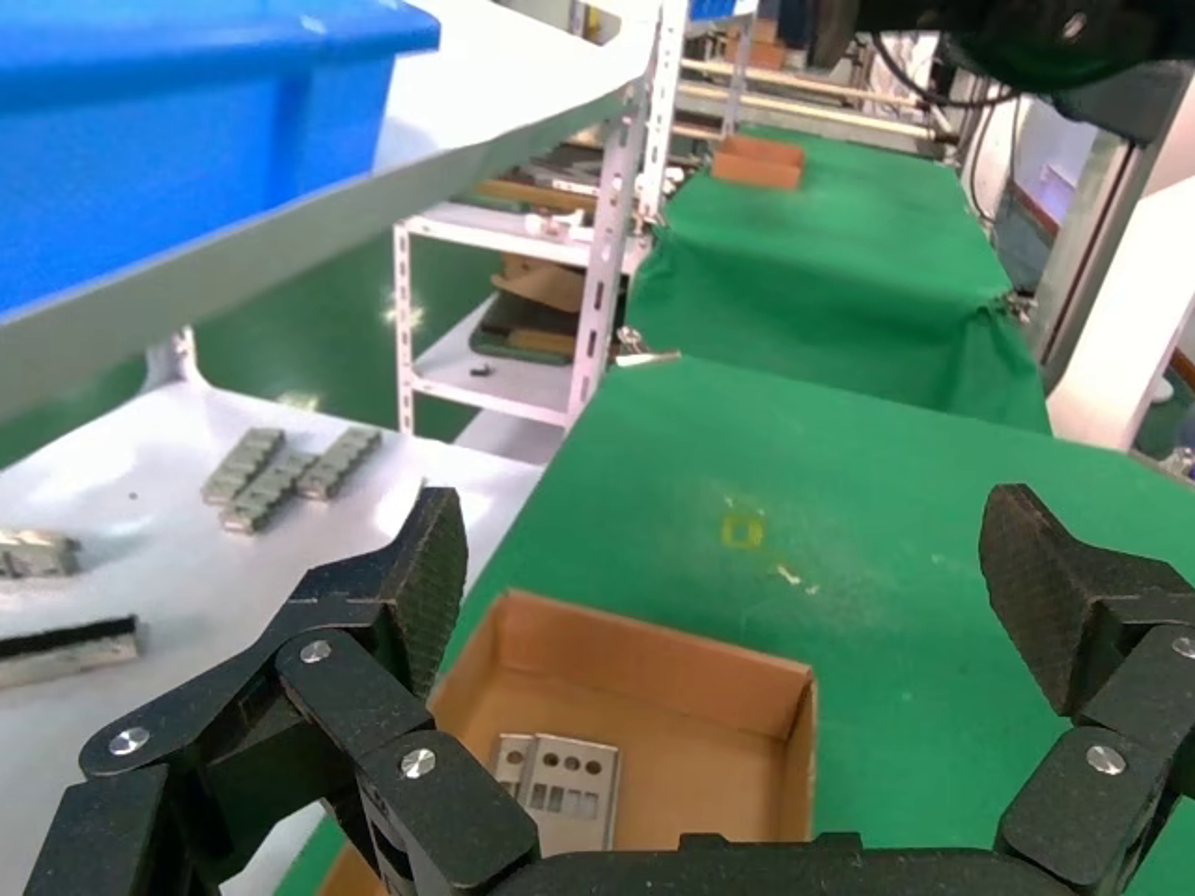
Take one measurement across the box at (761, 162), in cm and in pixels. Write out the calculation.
Physical size ≈ 17.5 cm
Endpoints: (714, 154), (802, 169)
Size in pixels = √((802 - 714)² + (169 - 154)²) = 89 px
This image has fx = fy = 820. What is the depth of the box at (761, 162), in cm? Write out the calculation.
Depth = focal length × physical size / size in pixels = 820 × 17.5 / 89 = 161.2 cm
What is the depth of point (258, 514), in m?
0.706
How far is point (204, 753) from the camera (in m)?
0.094
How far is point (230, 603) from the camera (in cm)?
63.2
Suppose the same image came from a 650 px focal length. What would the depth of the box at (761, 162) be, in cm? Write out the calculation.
Depth = focal length × physical size / size in pixels = 650 × 17.5 / 89 = 127.8 cm
